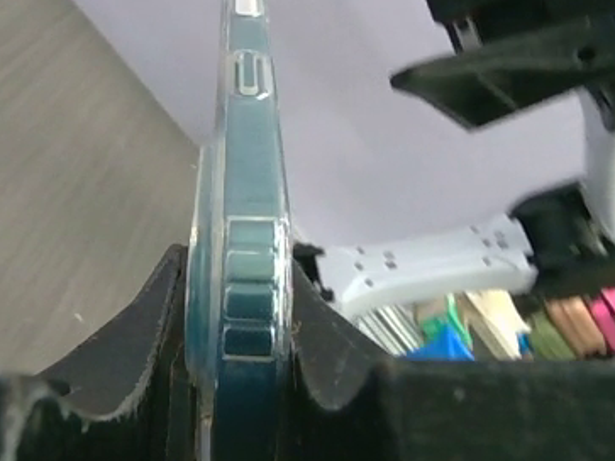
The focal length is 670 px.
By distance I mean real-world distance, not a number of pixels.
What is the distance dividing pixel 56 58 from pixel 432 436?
724mm

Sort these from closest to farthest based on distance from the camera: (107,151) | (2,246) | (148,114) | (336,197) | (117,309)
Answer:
(2,246) < (117,309) < (107,151) < (148,114) < (336,197)

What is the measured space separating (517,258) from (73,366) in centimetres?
57.3

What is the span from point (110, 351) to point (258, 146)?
0.120ft

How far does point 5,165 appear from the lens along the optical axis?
55.1 centimetres

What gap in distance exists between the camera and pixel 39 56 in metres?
0.652

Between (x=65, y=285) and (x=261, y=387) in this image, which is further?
(x=65, y=285)

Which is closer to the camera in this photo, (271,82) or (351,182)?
(271,82)

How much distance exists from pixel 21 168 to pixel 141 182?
0.166 metres

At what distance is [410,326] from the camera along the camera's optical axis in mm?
1222

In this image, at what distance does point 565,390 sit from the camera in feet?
0.117

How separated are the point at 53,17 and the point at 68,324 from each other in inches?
14.26

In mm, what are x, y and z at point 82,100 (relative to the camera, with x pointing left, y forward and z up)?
(240, 683, 138)

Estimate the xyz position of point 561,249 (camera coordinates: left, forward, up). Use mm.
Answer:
(-222, 608, -16)

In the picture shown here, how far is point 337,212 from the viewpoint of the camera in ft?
3.089

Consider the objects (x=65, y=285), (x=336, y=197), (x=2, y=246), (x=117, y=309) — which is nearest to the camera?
(x=2, y=246)

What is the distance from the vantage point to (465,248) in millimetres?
620

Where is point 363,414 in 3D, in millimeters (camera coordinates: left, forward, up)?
(-3, 42, -11)

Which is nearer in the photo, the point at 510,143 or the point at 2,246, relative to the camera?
the point at 2,246

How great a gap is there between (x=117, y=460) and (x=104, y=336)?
4.4 cm

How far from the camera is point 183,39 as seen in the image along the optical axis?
80.9cm

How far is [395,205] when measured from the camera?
3.039 ft

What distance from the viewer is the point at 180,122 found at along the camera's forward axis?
2.836 ft
